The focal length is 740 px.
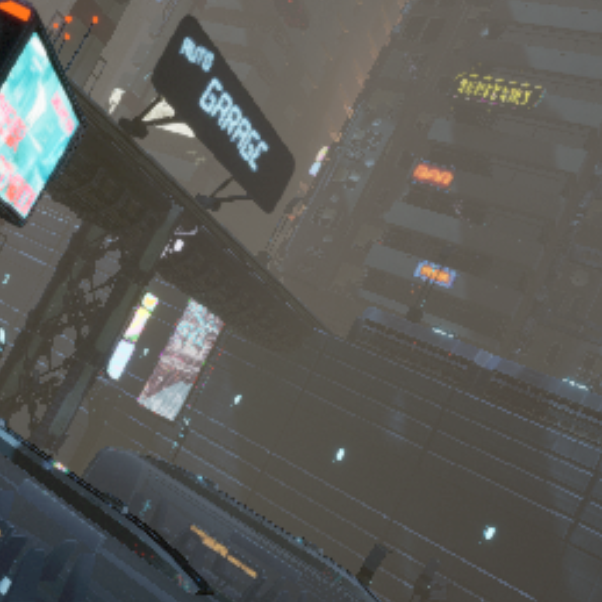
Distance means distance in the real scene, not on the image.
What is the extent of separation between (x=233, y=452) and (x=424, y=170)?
22106 millimetres

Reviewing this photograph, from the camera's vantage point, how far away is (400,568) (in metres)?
30.8

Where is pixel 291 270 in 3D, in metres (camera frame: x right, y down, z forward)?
(-0.90, -2.07, 49.61)

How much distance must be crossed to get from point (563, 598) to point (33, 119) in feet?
91.5

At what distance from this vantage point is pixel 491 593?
29.5 metres

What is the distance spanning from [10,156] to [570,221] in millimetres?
41078

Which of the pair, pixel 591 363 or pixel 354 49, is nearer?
pixel 591 363

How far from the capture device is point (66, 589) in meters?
10.5

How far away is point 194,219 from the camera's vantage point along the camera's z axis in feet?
84.4

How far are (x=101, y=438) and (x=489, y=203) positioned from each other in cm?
2584

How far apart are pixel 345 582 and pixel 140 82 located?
41.0 m

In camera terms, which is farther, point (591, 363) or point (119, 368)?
point (591, 363)

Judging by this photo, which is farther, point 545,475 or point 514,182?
point 514,182

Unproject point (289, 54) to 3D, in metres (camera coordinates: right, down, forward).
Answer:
(-1.28, -20.51, 61.52)

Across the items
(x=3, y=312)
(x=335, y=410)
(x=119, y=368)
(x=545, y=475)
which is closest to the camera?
(x=119, y=368)

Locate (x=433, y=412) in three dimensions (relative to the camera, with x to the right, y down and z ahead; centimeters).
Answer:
(530, 462, 3238)

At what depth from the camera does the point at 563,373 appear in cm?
4362

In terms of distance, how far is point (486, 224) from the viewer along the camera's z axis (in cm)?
4505

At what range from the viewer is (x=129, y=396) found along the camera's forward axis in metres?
37.5

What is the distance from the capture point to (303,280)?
49.1 meters

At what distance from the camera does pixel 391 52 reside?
173ft

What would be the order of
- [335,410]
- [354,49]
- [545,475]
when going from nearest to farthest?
[545,475] → [335,410] → [354,49]

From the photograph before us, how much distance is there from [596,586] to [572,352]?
17.4 metres
